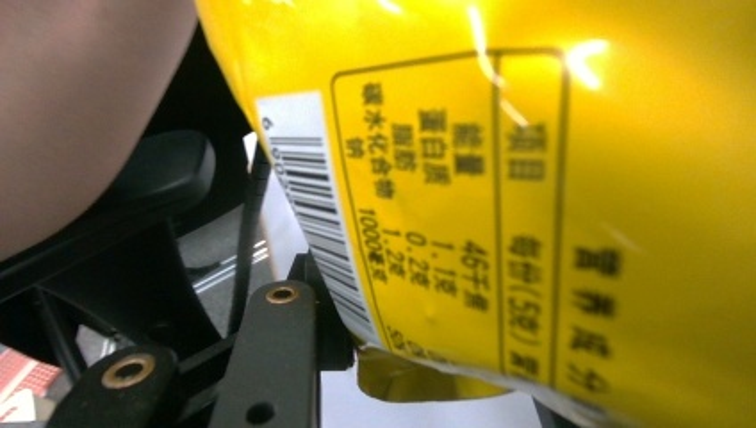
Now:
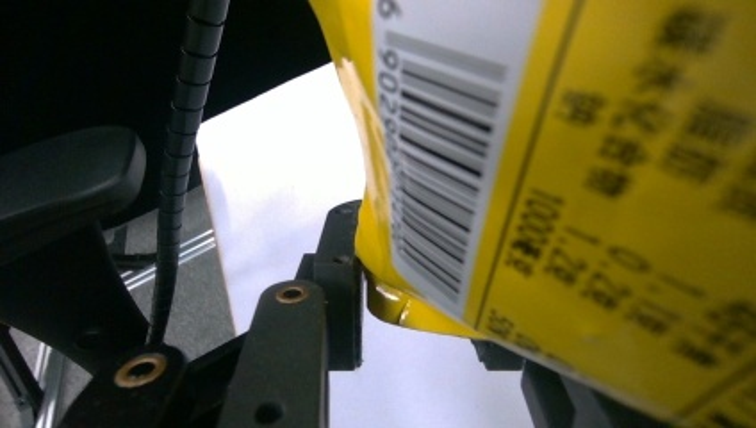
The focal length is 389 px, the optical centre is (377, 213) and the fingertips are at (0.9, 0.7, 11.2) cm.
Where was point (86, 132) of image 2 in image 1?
[164, 137]
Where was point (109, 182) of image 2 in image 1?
[183, 180]
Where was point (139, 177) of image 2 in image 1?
[209, 177]
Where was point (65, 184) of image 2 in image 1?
[148, 180]
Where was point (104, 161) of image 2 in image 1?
[180, 160]
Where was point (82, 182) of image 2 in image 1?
[162, 179]
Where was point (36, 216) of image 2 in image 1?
[121, 210]
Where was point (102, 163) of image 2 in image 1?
[178, 161]
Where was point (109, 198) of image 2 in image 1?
[183, 195]
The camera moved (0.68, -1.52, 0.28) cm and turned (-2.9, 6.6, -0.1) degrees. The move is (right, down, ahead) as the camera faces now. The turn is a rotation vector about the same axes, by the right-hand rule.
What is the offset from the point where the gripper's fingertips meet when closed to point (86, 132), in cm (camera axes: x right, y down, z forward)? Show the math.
In image 1: (164, 137)
Lens distortion: small
With the camera's turn undone = (164, 137) rotated by (2.9, -6.6, 0.1) degrees = (99, 109)
Shift in y = 109 - 132 = -23 px
Pixels from centre = 109 - 213 = -104 px
Depth = (focal length * move down - pixels from centre * move ahead) / shift = (389 * (-1.52) - (-104) * 0.28) / (-23) = (-591.28 - (-29.12)) / (-23) = -562.16 / (-23) = 24.4 cm
Right of the camera ~ -18.5 cm
Down from the camera ~ -5.1 cm
Offset = (right, down, depth) - fingertips = (-18.5, -5.1, 24.4) - (0.9, 0.7, 11.2) = (-19.4, -5.8, 13.2) cm
Would the fingertips close on that exact spot? no
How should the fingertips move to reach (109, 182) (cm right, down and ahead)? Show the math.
In image 1: (183, 180)
Lens distortion: small
With the camera's turn undone = (183, 180) rotated by (2.9, -6.6, 0.1) degrees = (122, 157)
Shift in y = 157 - 182 = -25 px
Pixels from centre = 157 - 213 = -56 px
Depth = (focal length * move down - pixels from centre * move ahead) / shift = (389 * (-1.52) - (-56) * 0.28) / (-25) = (-591.28 - (-15.68)) / (-25) = -575.6 / (-25) = 23.0 cm
Right of the camera ~ -16.0 cm
Down from the camera ~ -1.8 cm
Offset = (right, down, depth) - fingertips = (-16.0, -1.8, 23.0) - (0.9, 0.7, 11.2) = (-16.9, -2.5, 11.8) cm
Would the fingertips close on that exact spot? no
